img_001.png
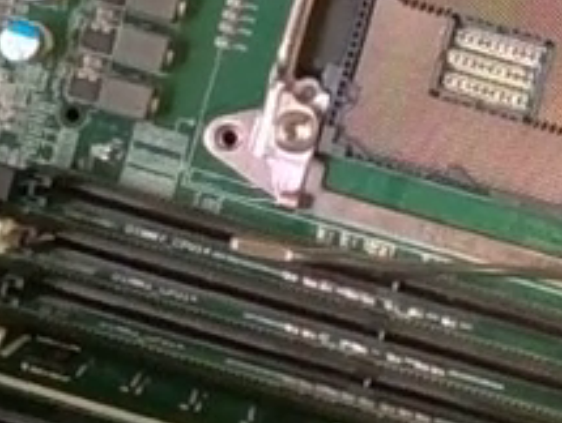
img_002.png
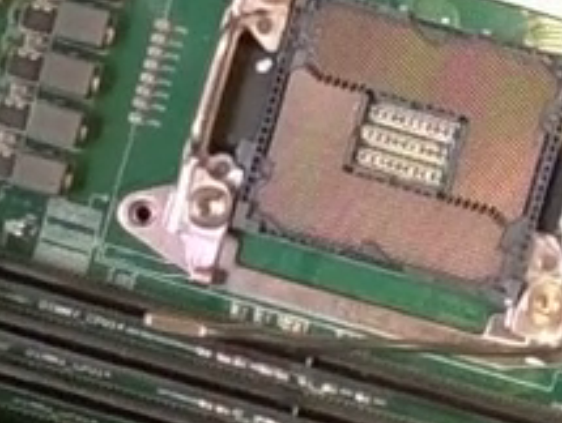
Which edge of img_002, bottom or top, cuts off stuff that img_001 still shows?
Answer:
Bottom
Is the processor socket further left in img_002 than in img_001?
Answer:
Yes
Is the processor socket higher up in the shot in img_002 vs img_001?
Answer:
No
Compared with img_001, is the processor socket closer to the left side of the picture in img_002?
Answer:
Yes
